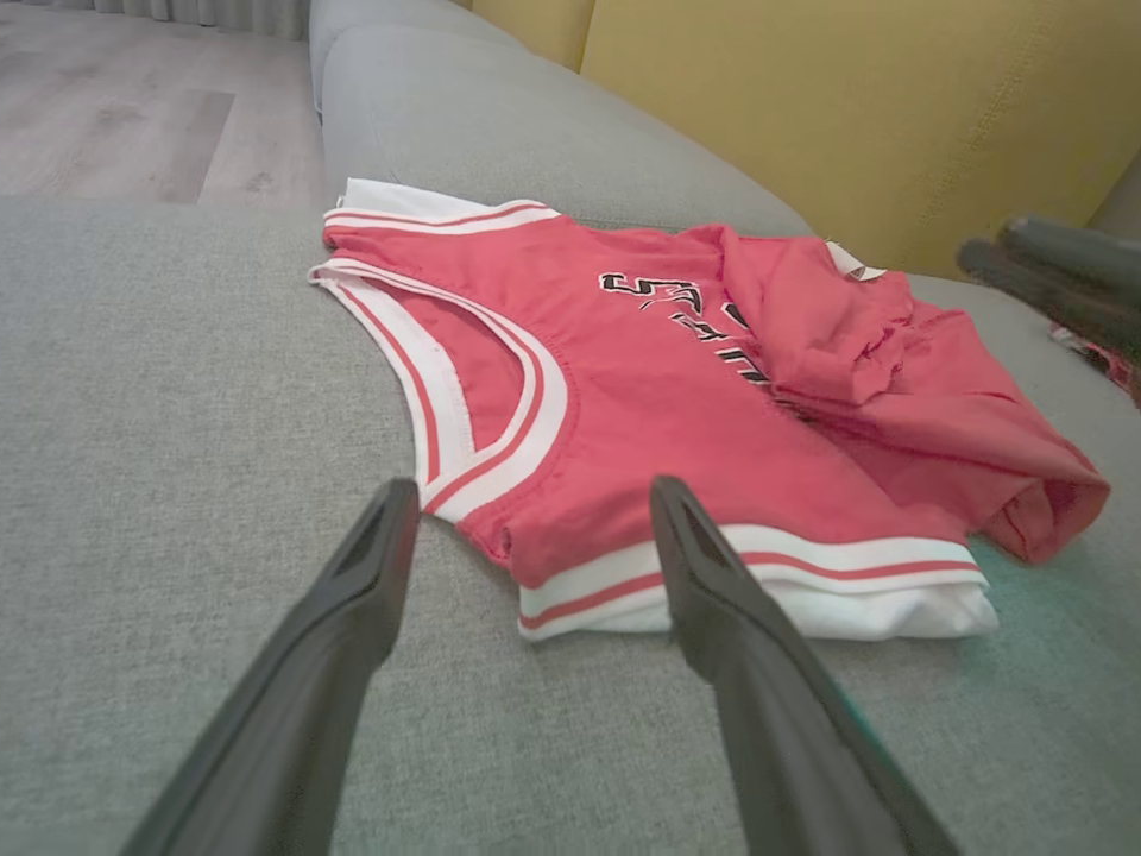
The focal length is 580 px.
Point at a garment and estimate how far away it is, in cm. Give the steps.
Position in the image: (716, 358)
Endpoints: (408, 405), (1106, 490)
Apparent size = √((1106 - 408)² + (490 - 405)²) = 703 px
Actual size ≈ 26.3 cm
Depth = focal length × actual size / apparent size = 580 × 26.3 / 703 = 21.7 cm
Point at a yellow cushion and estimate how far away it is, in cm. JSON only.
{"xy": [932, 117], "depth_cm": 62.8}
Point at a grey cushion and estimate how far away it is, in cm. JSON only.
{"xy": [462, 120], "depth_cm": 66.2}
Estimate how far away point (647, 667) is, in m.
0.157
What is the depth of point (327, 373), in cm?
21.6
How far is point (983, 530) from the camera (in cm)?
22.6
